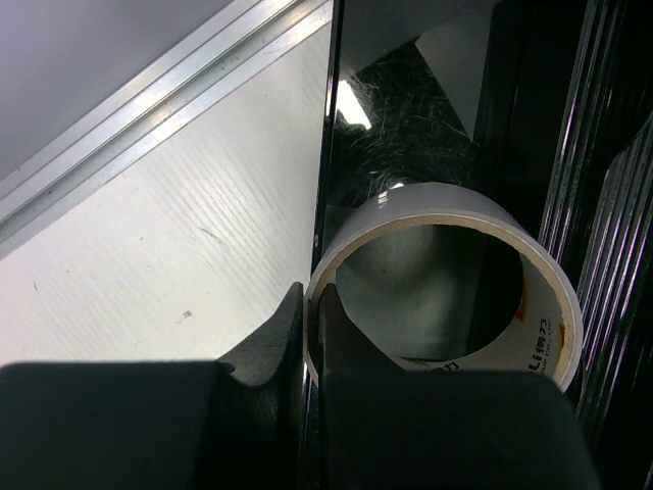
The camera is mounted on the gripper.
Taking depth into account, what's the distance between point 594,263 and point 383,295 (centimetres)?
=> It comes to 10.8 cm.
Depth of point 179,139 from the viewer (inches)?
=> 8.0 in from the camera.
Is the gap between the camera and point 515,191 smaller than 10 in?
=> Yes
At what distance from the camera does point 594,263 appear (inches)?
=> I'd say 7.9 in.
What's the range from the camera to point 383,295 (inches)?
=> Somewhere near 8.3 in.
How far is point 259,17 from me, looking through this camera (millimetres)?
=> 199 mm.
